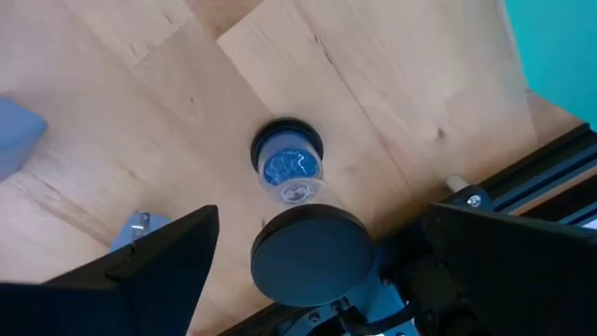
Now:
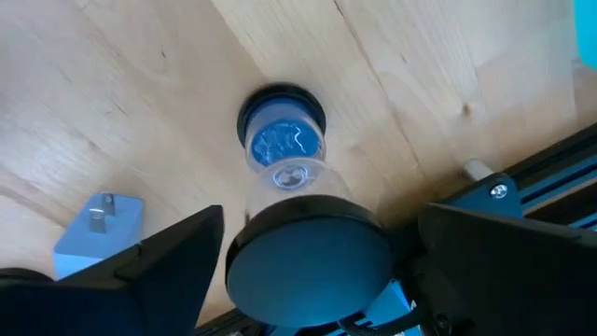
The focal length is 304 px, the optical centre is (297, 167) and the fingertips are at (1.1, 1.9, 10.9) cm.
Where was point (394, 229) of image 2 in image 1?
[386, 238]
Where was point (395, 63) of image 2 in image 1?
[377, 98]
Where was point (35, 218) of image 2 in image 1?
[82, 237]
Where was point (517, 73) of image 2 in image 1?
[480, 102]
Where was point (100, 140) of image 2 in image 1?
[138, 169]
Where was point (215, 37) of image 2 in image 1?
[232, 85]
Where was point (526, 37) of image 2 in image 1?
[483, 74]
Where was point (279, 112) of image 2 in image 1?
[284, 142]
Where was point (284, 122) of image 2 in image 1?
[289, 150]
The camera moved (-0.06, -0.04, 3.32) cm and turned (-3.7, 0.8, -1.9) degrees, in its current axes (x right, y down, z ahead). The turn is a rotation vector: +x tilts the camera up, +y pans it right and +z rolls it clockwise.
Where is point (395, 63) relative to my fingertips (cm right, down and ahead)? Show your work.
Same point in image 1: (377, 98)
Lens distortion: small
Corrected for the turn = (377, 98) rotated by (3.7, -0.8, 1.9) degrees = (376, 80)
Parallax in x = 376 - 395 = -19 px
Pixels from centre = 376 - 297 = 79 px
Depth = (focal length · move right - pixels from centre · move ahead) / parallax = (304 · (-0.06) - 79 · 3.32) / (-19) = (-18.24 - 262.28) / (-19) = -280.52 / (-19) = 14.8 cm
Right of the camera = (x - centre x) · depth / focal length = (395 - 297) · 14.8 / 304 = 4.8 cm
Down from the camera = (y - centre y) · depth / focal length = (63 - 167) · 14.8 / 304 = -5.1 cm
Offset = (right, down, depth) - fingertips = (4.8, -5.1, 14.8) - (1.1, 1.9, 10.9) = (3.7, -7.0, 3.9) cm
Would the fingertips close on that exact spot? no
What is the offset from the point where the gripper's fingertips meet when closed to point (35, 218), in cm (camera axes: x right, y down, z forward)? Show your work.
Same point in image 1: (82, 237)
Lens distortion: small
Corrected for the turn = (82, 237) rotated by (3.7, -0.8, 1.9) degrees = (76, 210)
Parallax in x = 76 - 35 = 41 px
Pixels from centre = 76 - 297 = -221 px
Depth = (focal length · move right - pixels from centre · move ahead) / parallax = (304 · (-0.06) - (-221) · 3.32) / 41 = (-18.24 - (-733.72)) / 41 = 715.48 / 41 = 17.5 cm
Right of the camera = (x - centre x) · depth / focal length = (35 - 297) · 17.5 / 304 = -15.1 cm
Down from the camera = (y - centre y) · depth / focal length = (218 - 167) · 17.5 / 304 = 2.9 cm
Offset = (right, down, depth) - fingertips = (-15.1, 2.9, 17.5) - (1.1, 1.9, 10.9) = (-16.2, 1.0, 6.6) cm
Would the fingertips close on that exact spot? no
